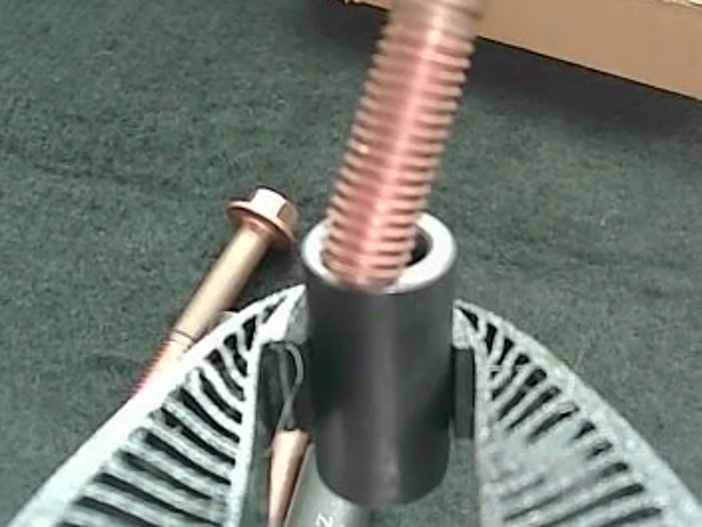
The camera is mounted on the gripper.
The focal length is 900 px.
Which of point (x=240, y=180) or point (x=254, y=370) is the shorter distance from the camera?
point (x=254, y=370)
Tell me how far into the scene point (x=300, y=30) sits, measured from the camera. Report lengths in cm. Digits only.
32.3
How far does point (x=254, y=370) sit from point (x=8, y=462) (cm)? Digits only.
16.0
What is the Euclidean distance between point (x=649, y=452) and point (x=170, y=118) (cm)? Digits only.
24.3
What's the as-the-crow-flies distance from point (x=240, y=180) to point (x=300, y=30) (cm)? Digits only.
6.9
Give me the range from the camera to point (x=8, y=462). Report lengths in cm. Digits only.
24.9
Compare point (x=649, y=30) with point (x=649, y=452): which one is closer to the camera?
point (x=649, y=452)
What's the distance to point (x=170, y=118) from the camera position (cm)? Digits only.
31.0
